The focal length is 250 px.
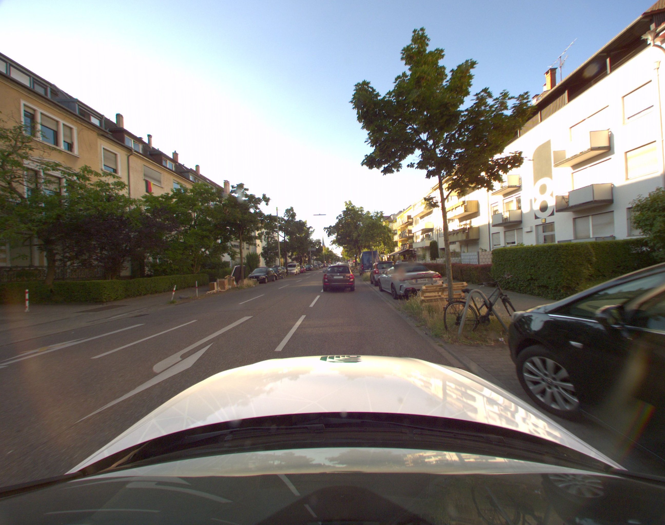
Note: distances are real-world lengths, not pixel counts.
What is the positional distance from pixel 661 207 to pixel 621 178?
521cm

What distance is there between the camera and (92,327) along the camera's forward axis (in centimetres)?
777

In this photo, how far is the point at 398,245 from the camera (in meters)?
60.3

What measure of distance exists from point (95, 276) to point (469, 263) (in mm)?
24986

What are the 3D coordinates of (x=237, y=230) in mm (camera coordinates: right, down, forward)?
(-8560, -2613, 21335)

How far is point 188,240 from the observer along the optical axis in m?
17.2

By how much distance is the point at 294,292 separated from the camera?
43.1 feet

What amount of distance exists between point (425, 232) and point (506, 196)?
66.7ft

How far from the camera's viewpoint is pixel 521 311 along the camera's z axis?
2.86 m

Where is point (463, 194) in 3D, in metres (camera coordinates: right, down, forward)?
(3.86, -1.99, 7.60)

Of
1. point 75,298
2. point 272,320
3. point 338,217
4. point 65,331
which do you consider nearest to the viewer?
point 272,320

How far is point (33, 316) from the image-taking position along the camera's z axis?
31.5 ft

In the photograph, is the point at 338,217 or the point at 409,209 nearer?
the point at 338,217

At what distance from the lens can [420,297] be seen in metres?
7.11

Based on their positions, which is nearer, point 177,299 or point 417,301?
point 417,301

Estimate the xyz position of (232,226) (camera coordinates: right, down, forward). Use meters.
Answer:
(-8.58, -2.76, 20.33)

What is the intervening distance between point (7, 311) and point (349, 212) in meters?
32.1

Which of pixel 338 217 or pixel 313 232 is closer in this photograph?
pixel 338 217

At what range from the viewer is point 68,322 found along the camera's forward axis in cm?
851

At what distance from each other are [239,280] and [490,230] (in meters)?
23.5

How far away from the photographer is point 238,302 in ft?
35.5

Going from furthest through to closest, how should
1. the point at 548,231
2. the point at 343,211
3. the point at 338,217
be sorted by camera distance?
the point at 338,217, the point at 343,211, the point at 548,231

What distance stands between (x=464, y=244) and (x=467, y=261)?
15.0 m
